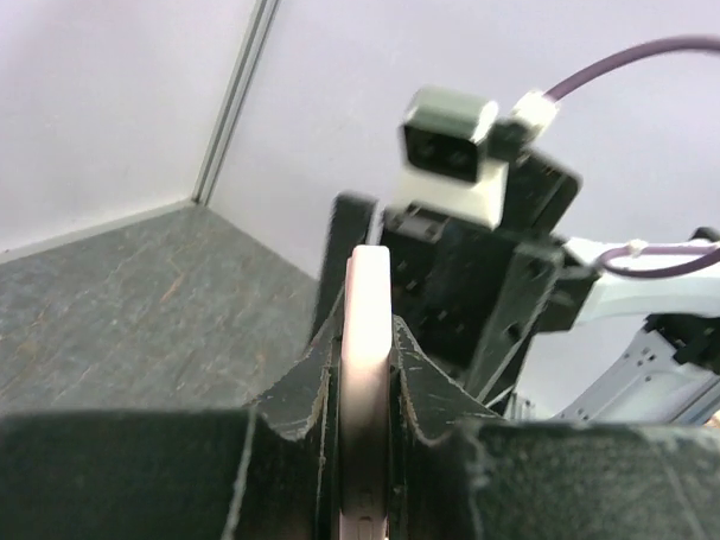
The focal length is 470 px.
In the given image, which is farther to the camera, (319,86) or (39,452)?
(319,86)

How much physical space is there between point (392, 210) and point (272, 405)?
193 millimetres

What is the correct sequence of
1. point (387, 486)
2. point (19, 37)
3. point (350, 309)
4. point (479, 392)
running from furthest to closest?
point (19, 37)
point (479, 392)
point (350, 309)
point (387, 486)

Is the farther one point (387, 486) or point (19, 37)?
point (19, 37)

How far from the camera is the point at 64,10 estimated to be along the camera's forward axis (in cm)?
53.9

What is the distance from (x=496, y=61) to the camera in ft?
2.408

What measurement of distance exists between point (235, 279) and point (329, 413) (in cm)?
75.8

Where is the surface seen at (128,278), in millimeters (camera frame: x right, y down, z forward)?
(-344, 12, 697)

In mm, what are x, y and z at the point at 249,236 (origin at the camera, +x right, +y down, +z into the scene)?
(-223, -67, 946)

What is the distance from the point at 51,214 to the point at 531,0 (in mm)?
785

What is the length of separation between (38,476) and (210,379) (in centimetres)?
62.4

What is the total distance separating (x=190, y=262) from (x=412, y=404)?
30.46 inches

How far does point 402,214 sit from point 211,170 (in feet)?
2.626

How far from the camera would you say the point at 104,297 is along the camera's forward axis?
0.649m

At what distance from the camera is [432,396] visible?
0.084 metres

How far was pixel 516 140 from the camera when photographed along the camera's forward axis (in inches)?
8.72

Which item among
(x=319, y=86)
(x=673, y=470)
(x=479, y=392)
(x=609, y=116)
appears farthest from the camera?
(x=319, y=86)

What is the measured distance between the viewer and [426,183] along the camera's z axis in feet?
0.849

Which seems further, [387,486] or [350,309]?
[350,309]

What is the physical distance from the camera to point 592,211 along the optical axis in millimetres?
758

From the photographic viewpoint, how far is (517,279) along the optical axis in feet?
0.722

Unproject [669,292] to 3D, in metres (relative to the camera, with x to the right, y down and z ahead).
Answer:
(0.265, 0.019, 0.387)

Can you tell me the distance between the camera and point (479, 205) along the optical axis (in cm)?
24.7
